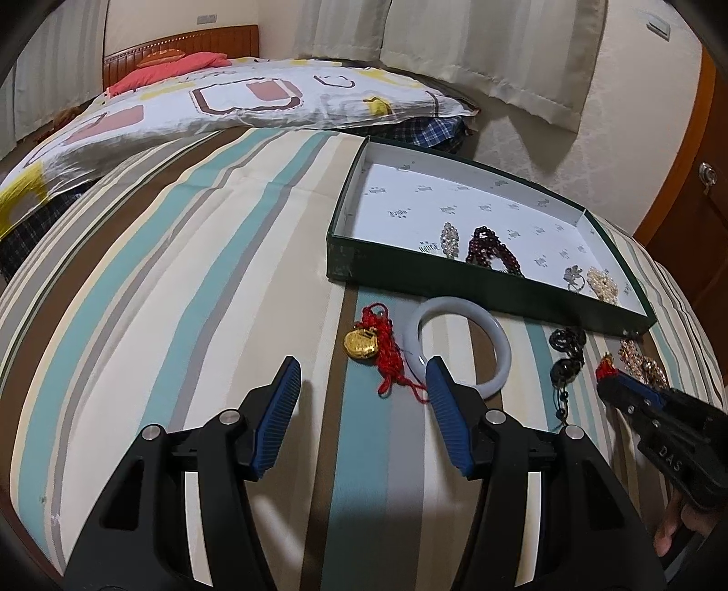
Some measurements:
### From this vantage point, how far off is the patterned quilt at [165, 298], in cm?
Close to 14.8 cm.

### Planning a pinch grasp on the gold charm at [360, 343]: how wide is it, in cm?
I'd put it at 1.8 cm.

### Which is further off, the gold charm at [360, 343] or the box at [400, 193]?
Looks like the box.

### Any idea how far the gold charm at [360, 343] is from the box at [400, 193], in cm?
Looks like 18.6 cm.

